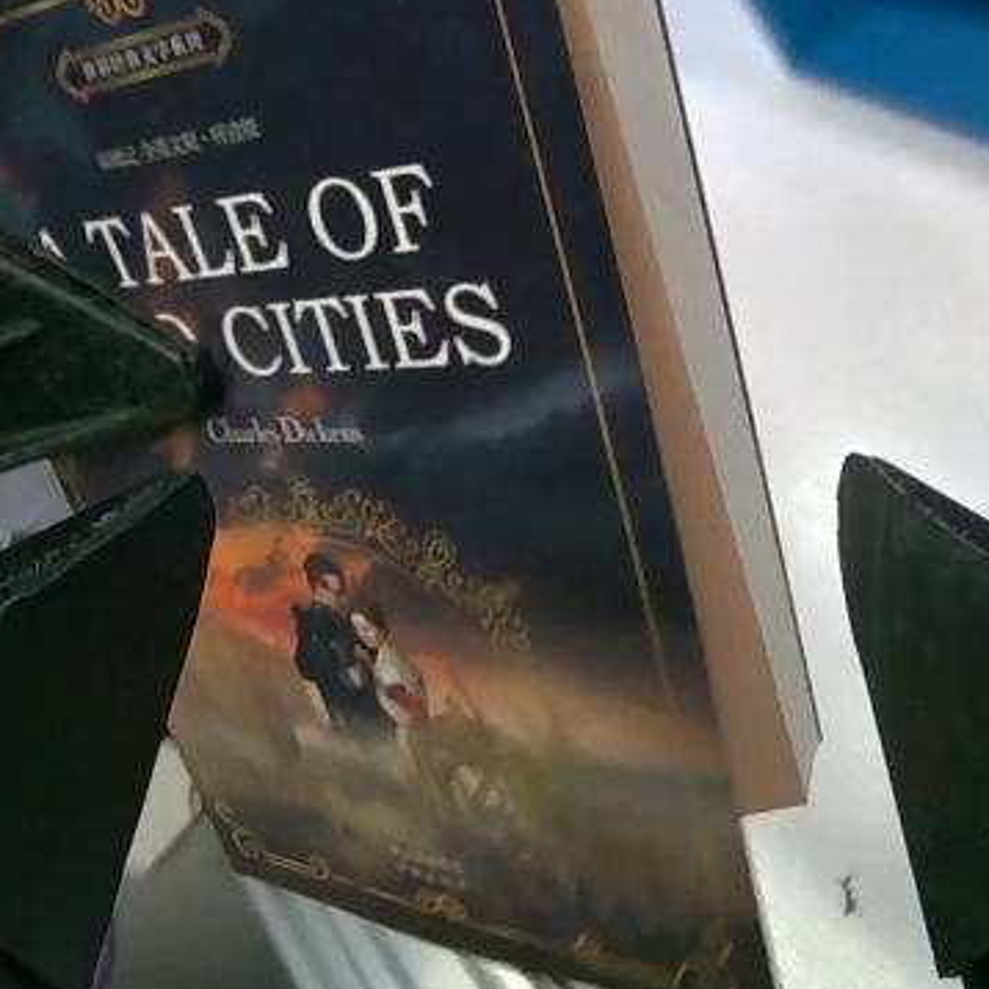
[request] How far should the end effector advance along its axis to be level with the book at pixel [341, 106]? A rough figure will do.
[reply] 2 in.
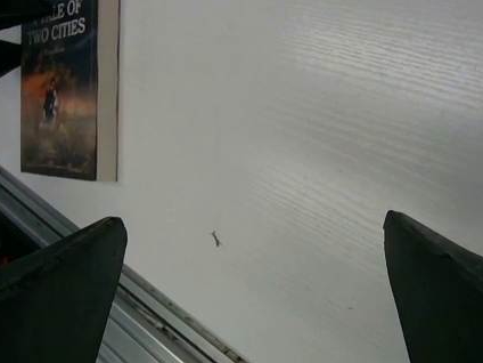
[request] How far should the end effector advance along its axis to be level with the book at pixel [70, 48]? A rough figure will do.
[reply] 11 in.
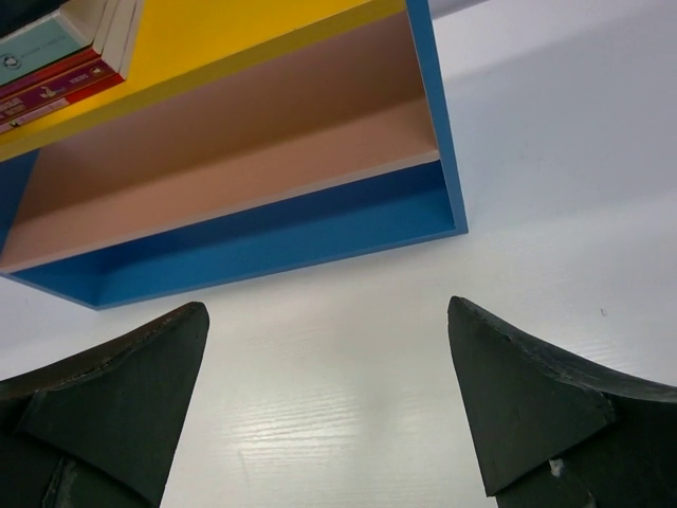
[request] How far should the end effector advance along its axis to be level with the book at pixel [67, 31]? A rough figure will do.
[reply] 7 in.
